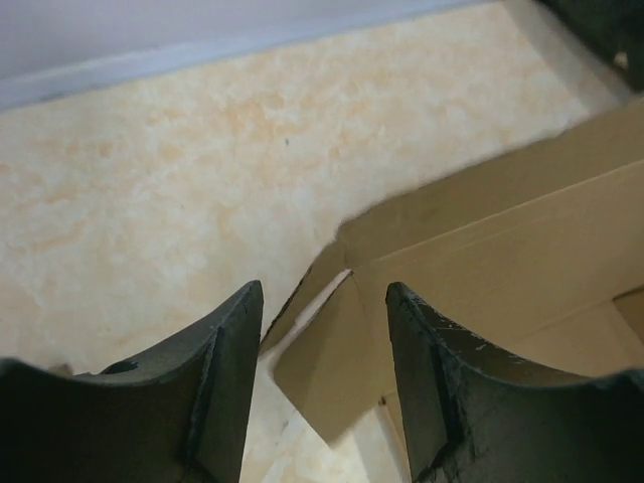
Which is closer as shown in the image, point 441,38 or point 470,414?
point 470,414

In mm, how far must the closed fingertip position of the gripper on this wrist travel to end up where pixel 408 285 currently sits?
65

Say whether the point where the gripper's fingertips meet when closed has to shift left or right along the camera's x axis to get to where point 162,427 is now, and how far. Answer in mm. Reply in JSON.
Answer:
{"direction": "left", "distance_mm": 27}

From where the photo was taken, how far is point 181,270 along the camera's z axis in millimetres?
401

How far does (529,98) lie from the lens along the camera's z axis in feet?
1.655

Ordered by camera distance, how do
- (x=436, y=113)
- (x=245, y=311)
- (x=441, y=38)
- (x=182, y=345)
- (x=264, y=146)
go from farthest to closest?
1. (x=441, y=38)
2. (x=436, y=113)
3. (x=264, y=146)
4. (x=245, y=311)
5. (x=182, y=345)

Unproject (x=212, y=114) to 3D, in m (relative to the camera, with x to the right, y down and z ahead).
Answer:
(-0.137, -0.154, 0.470)

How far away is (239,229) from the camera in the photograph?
42.0cm

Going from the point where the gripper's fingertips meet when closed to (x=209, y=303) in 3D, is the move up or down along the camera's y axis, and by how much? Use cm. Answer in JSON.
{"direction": "down", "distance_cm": 4.2}

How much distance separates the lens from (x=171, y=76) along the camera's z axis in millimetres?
486

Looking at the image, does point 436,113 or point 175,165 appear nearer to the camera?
point 175,165

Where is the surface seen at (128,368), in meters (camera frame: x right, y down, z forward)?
(-0.037, 0.023, 0.072)

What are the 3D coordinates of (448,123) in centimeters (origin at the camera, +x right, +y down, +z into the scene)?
(14.9, -14.7, 48.3)

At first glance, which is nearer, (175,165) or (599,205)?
(599,205)

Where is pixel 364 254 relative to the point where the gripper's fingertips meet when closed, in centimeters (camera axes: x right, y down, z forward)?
(1.5, -1.4, 2.2)

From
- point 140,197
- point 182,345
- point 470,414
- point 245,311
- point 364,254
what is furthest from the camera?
point 140,197

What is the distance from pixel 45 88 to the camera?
470 millimetres

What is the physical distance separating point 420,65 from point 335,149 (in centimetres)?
17.5

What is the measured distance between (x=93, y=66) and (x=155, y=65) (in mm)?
74

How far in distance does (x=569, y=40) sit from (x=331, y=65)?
0.340 metres

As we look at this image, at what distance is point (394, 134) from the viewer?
473 millimetres

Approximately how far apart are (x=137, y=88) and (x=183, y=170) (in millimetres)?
135

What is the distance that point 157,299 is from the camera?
15.34 inches

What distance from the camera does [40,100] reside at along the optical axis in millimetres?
466

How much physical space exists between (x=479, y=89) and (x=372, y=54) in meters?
0.146

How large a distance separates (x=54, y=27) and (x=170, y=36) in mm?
121

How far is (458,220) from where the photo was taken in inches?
6.99
